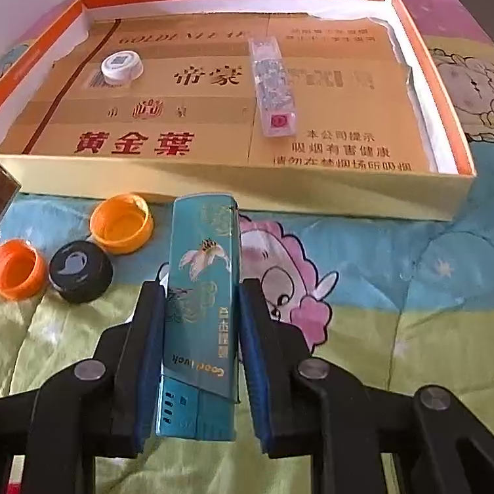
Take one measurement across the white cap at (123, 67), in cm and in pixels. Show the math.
Real size: about 3.1 cm
Edges: (101, 75), (142, 61)
Apparent size = sqrt((142 - 101)^2 + (75 - 61)^2) = 43 px
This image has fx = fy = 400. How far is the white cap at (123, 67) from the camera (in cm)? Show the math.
Distance = focal length * real size / apparent size = 400 * 3.1 / 43 = 28.8 cm
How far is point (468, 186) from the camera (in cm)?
15.5
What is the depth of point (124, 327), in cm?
9.5
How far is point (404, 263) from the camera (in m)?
0.17
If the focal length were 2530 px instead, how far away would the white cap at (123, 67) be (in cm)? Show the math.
Distance = focal length * real size / apparent size = 2530 * 3.1 / 43 = 182.4 cm
